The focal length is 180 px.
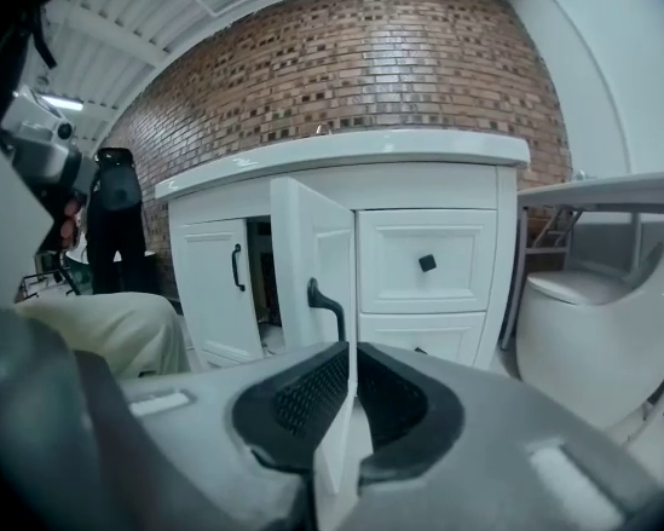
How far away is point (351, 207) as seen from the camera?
344 millimetres

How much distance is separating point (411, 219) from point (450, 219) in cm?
7.8

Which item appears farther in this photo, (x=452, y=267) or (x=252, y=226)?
(x=252, y=226)

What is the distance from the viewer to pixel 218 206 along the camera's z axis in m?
0.433

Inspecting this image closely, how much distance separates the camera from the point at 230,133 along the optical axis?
86.9cm

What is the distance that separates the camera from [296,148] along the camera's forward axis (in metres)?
0.307

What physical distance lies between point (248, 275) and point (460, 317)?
0.516 metres

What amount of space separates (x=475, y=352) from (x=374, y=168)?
484mm

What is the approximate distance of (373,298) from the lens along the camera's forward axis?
377mm

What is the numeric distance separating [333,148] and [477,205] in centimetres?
30.2

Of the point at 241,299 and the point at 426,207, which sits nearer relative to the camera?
the point at 426,207

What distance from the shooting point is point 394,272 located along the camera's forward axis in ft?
1.158

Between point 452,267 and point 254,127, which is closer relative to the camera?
point 452,267

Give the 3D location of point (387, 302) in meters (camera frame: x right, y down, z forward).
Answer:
(0.116, 0.081, 0.372)

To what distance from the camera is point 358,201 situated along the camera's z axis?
0.338 meters

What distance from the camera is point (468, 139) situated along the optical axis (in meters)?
0.226

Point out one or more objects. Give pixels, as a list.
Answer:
- open door (315,254)

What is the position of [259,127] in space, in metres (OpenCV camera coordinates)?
(-0.423, -0.746, 0.819)
